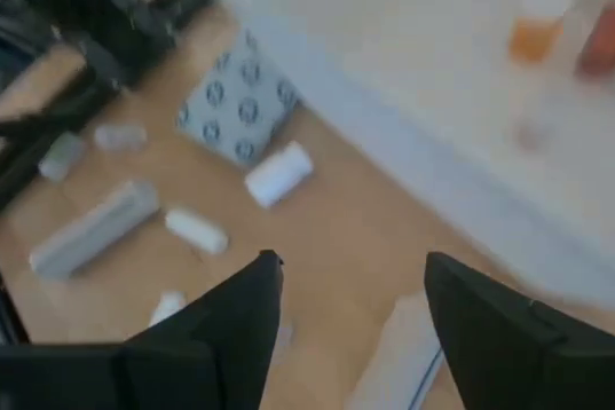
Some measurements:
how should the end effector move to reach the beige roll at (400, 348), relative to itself 0.06 m right, 0.17 m down, 0.16 m forward
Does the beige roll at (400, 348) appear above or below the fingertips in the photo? below
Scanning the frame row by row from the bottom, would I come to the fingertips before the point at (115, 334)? no
